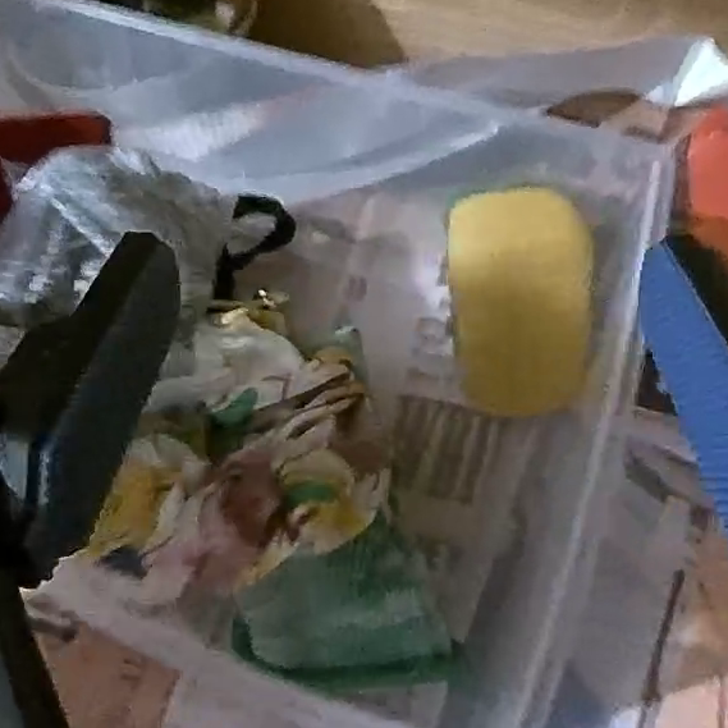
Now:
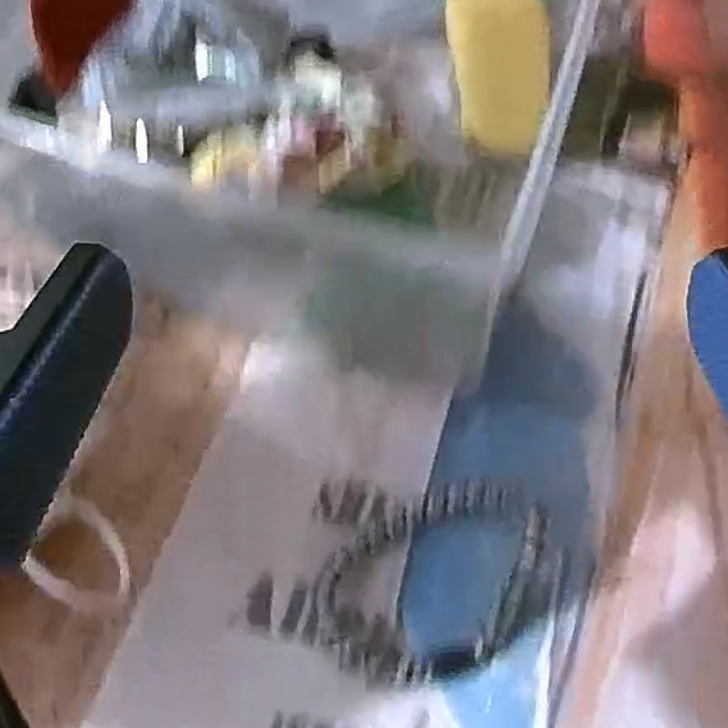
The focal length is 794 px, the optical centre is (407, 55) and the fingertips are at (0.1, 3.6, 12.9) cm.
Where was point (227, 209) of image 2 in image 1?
[121, 593]
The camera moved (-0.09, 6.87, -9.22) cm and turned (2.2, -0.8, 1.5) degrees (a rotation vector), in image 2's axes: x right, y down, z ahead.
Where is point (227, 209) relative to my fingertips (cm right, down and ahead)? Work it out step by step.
Match in image 1: (121, 593)
Lens distortion: too large to triangulate
Estimated depth ≈ 19.8 cm
Right of the camera ≈ -4.6 cm
Down from the camera ≈ 4.0 cm
Offset = (right, down, depth) − fingertips = (-4.6, 4.0, 19.8) − (0.1, 3.6, 12.9) = (-4.7, 0.4, 6.9) cm
Would the fingertips close on that exact spot? no
